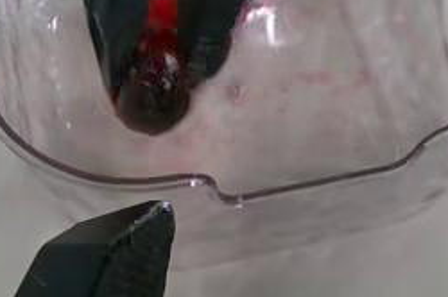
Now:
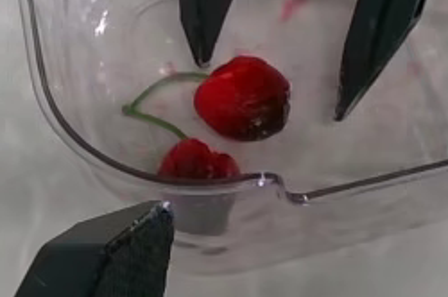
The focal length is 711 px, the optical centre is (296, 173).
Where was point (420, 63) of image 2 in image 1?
[371, 71]
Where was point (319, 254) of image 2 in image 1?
[260, 256]
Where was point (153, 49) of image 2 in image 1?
hidden
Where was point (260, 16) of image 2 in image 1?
hidden
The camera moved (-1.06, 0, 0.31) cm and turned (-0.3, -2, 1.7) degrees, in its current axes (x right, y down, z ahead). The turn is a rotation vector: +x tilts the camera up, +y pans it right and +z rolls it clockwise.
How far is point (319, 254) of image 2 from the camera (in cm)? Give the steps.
In image 1: (260, 256)
Lens distortion: small
With the camera's turn undone = (260, 256) rotated by (0.3, 2, -1.7) degrees = (287, 253)
Disparity in x = 287 − 319 = -32 px
Pixels from centre = 287 − 296 = -9 px
Depth = (focal length × move right − pixels from centre × move ahead) / disparity = (711 × (-1.06) − (-9) × 0.31) / (-32) = (-753.66 − (-2.79)) / (-32) = -750.87 / (-32) = 23.5 cm
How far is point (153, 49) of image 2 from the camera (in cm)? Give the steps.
In image 1: hidden, so can't triangulate
Estimated depth ≈ 26.7 cm
